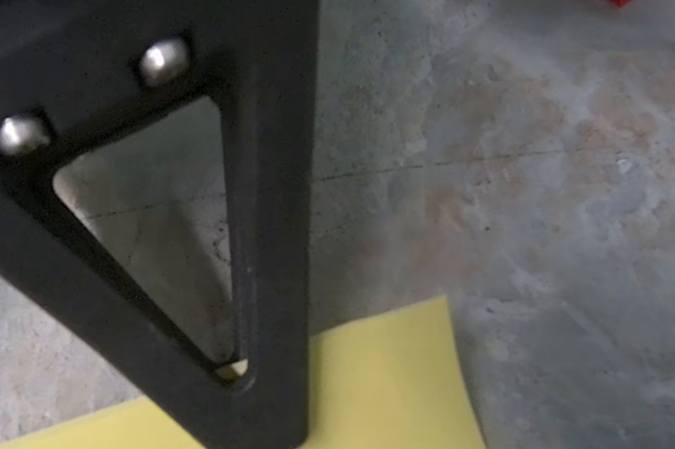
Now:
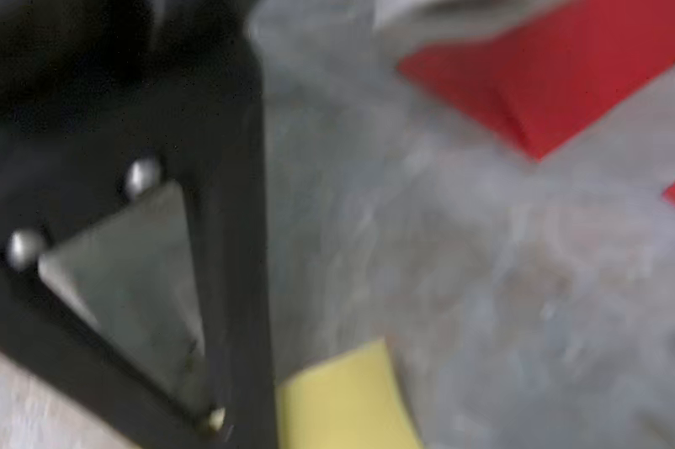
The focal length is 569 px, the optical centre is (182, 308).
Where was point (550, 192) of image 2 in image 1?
[634, 39]
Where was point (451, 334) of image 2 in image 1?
[515, 188]
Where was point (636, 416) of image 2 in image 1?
out of view
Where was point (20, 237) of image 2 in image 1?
moved
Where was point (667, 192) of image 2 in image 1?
out of view
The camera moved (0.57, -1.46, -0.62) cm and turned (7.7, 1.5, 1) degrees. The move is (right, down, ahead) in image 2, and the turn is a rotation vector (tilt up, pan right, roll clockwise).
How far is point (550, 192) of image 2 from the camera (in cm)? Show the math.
In image 1: (634, 39)
Lens distortion: small, but non-square pixels can throw off triangulation
Depth by eye: about 15.6 cm
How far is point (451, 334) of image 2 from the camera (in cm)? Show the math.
In image 1: (515, 188)
Lens distortion: small, but non-square pixels can throw off triangulation
Depth by eye: about 13.6 cm
